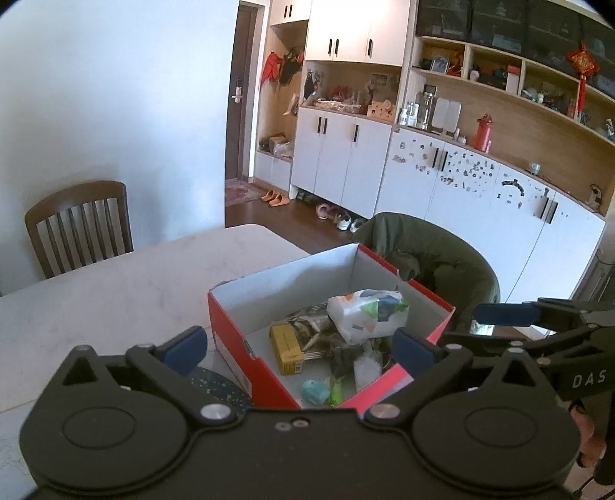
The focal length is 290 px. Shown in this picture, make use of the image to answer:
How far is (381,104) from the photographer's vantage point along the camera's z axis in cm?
201.1

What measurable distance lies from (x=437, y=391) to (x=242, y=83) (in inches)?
132.38

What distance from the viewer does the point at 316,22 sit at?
6.201 feet

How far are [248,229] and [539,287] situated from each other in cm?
179.5

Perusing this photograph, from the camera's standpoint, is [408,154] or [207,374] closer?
[207,374]

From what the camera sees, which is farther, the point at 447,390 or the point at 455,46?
the point at 455,46

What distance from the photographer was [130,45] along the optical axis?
0.73m

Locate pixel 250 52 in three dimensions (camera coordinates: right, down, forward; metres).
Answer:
(-0.587, -2.296, 2.491)

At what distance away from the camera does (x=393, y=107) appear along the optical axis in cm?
193.2

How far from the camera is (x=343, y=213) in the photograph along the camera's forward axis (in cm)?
251.1

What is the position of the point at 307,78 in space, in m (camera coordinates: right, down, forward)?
(0.032, -1.697, 2.276)

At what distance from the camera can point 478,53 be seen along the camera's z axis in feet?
4.25

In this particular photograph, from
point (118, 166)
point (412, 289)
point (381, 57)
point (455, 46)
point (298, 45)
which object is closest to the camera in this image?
point (412, 289)

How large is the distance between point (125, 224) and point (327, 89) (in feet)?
7.62

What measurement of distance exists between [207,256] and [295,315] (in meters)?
0.28

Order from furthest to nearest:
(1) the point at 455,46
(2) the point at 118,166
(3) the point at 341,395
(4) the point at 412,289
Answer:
(1) the point at 455,46, (2) the point at 118,166, (4) the point at 412,289, (3) the point at 341,395

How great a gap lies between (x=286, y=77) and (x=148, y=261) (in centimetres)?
294.2

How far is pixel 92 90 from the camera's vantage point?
73.2 centimetres

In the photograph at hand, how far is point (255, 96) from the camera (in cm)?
266.5

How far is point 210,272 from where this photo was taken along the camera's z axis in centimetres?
55.8

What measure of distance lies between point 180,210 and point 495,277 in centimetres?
134.9

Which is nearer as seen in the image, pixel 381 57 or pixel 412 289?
pixel 412 289

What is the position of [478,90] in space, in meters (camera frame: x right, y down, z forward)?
(1.233, -1.202, 1.467)
